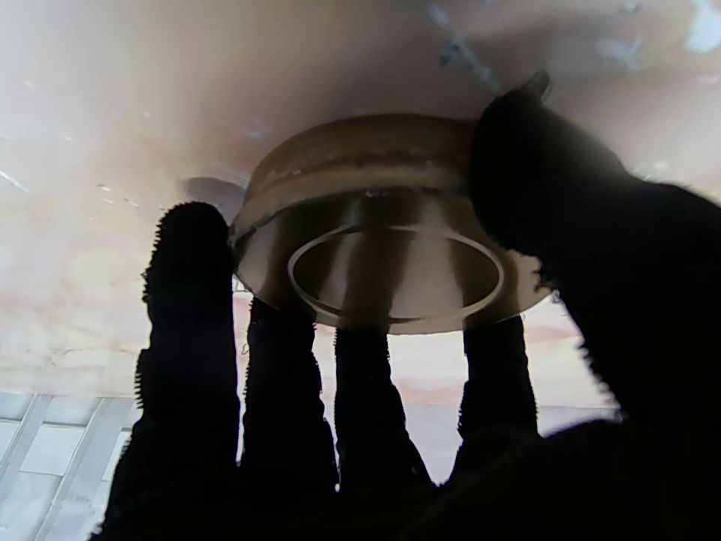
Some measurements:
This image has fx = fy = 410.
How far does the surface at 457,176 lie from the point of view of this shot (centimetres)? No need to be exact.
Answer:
The range from the camera to the surface at 457,176 is 9 centimetres.
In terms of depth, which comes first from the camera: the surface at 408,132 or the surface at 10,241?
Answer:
Between the surface at 408,132 and the surface at 10,241, the one that comes first in depth is the surface at 408,132.
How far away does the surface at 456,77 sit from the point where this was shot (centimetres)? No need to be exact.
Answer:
The depth at the surface at 456,77 is 8 centimetres.
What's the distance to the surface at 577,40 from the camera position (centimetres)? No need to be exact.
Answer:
The camera's distance to the surface at 577,40 comes out to 7 centimetres.
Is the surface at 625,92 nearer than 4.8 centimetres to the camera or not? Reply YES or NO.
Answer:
NO
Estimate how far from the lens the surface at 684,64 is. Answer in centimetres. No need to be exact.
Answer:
The range from the camera to the surface at 684,64 is 8 centimetres.
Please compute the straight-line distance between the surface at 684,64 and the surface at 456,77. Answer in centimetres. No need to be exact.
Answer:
The real-world distance between the surface at 684,64 and the surface at 456,77 is approximately 4 centimetres.
